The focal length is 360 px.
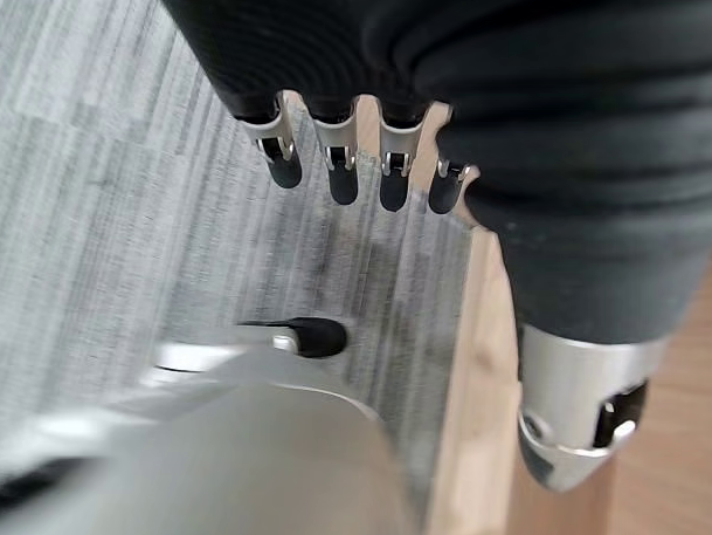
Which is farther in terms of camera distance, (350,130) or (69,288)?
(69,288)

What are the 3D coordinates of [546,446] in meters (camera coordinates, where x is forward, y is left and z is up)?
(0.077, -0.042, -0.039)

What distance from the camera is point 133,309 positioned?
0.543 m

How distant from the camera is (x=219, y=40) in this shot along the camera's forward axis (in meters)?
0.075

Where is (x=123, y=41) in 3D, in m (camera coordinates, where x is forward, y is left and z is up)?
(0.602, 0.359, 0.347)

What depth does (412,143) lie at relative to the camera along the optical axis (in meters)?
0.161

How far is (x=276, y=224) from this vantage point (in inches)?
24.06

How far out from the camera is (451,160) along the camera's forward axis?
0.222 ft

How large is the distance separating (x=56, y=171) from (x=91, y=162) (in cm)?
4.7

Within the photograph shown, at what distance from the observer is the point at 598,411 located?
0.218ft

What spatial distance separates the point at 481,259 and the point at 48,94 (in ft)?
2.373

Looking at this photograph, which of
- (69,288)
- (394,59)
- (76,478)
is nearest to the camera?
(394,59)

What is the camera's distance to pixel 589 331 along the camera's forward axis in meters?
0.059

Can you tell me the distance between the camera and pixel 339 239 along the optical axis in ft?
2.073

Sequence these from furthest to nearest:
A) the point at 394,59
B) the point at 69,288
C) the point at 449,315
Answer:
the point at 449,315 → the point at 69,288 → the point at 394,59

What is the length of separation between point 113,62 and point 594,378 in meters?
0.749

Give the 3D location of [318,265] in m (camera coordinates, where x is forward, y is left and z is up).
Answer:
(0.616, 0.063, 0.003)

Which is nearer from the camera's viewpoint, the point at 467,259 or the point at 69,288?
the point at 69,288

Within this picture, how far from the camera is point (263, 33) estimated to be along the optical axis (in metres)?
0.070

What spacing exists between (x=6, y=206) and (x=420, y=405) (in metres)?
0.686

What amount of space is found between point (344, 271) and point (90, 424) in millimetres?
475

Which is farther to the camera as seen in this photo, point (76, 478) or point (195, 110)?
point (195, 110)
